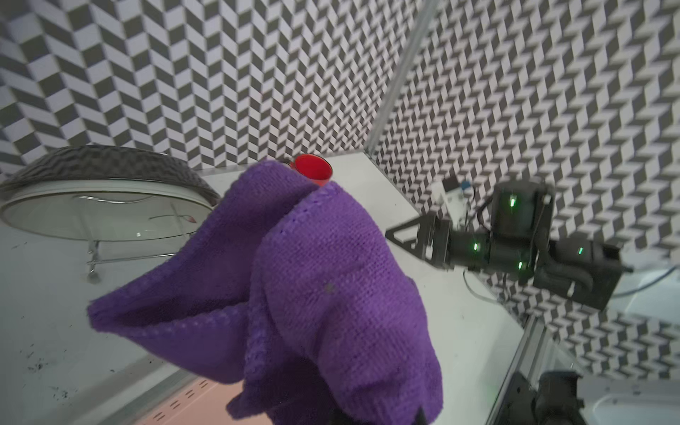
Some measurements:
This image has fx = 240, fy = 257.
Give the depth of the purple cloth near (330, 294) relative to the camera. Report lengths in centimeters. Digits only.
7.2
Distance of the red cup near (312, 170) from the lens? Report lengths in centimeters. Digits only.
59.2
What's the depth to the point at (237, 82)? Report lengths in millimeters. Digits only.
461
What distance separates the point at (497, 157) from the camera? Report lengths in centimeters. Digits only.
62.1
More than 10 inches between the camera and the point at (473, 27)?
yes
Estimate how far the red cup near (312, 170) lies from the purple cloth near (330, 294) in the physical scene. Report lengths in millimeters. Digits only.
543
